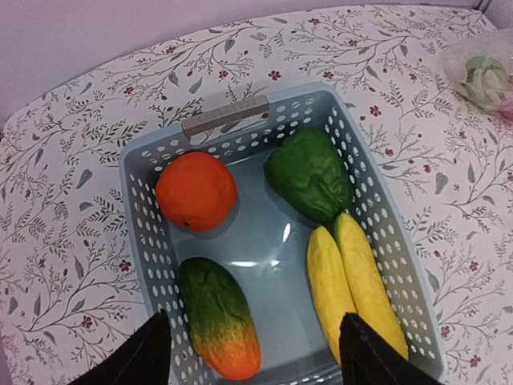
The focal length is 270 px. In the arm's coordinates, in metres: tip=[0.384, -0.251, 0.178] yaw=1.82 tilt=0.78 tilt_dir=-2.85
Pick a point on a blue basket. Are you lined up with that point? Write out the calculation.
Blue basket: pixel (260, 242)
Spot straight below the gripper: (262, 298)
Gap right in the image ≈ -0.001 m
Gap up in the image ≈ 0.057 m
Image right, in the arm's axes = (cos(yaw), sin(yaw)) = (cos(1.82), sin(1.82)) = (-0.247, 0.969)
Image up, in the arm's axes = (-sin(yaw), cos(yaw)) = (-0.969, -0.247)
Move = gap right * image right + gap up * image up = -0.001 * (-0.247, 0.969) + 0.057 * (-0.969, -0.247) = (-0.055, -0.015) m
Target = tip + move = (0.384, -0.251) + (-0.055, -0.015) = (0.329, -0.266) m
Length of the move = sqrt((-0.055)^2 + (-0.015)^2) = 0.057 m
Lined up (within 0.02 m)? 0.057 >= 0.02, so no
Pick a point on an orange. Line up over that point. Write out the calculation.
Orange: pixel (196, 188)
Spot straight below the gripper: (262, 298)
Gap right in the image ≈ -0.054 m
Gap up in the image ≈ 0.093 m
Image right, in the arm's axes = (cos(yaw), sin(yaw)) = (cos(1.82), sin(1.82)) = (-0.247, 0.969)
Image up, in the arm's axes = (-sin(yaw), cos(yaw)) = (-0.969, -0.247)
Move = gap right * image right + gap up * image up = -0.054 * (-0.247, 0.969) + 0.093 * (-0.969, -0.247) = (-0.077, -0.075) m
Target = tip + move = (0.384, -0.251) + (-0.077, -0.075) = (0.307, -0.326) m
Length of the move = sqrt((-0.077)^2 + (-0.075)^2) = 0.107 m
Already lined up (within 0.02 m)? 0.107 >= 0.02, so no
